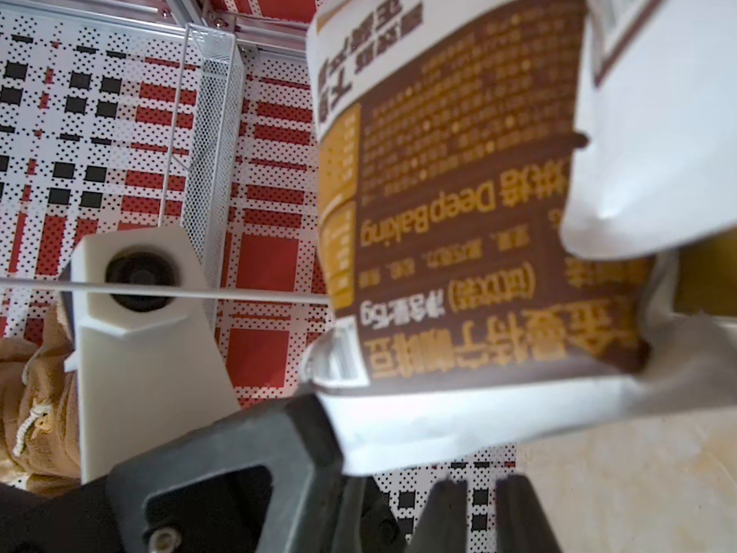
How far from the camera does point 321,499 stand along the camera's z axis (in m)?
0.104

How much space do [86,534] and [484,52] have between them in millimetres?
150

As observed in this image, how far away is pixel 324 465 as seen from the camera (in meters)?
0.100

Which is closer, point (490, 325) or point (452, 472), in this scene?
point (490, 325)

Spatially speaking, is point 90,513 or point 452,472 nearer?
point 90,513

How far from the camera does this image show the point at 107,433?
0.544 ft

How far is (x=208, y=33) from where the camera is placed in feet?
1.913

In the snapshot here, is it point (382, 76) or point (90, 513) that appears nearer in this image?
point (382, 76)

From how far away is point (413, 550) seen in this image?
0.076 m

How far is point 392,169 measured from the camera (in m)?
0.083

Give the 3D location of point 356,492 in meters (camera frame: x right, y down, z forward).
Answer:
(-0.001, 0.050, 0.121)

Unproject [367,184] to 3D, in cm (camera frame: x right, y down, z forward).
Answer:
(0.1, -1.6, 8.7)

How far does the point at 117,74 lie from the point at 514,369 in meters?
0.751

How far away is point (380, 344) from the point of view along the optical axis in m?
0.081

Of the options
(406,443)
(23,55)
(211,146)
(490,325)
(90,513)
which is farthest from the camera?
(23,55)

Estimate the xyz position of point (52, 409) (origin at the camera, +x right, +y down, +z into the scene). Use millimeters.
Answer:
(-284, 114, 525)

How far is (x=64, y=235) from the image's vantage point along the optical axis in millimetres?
667

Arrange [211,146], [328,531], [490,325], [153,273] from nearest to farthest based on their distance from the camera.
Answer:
1. [490,325]
2. [328,531]
3. [153,273]
4. [211,146]

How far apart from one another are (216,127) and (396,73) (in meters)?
0.605

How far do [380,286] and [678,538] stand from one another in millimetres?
313

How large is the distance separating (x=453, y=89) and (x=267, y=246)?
0.608 meters

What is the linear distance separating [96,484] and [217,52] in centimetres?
55.7

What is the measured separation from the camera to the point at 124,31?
68.7 centimetres
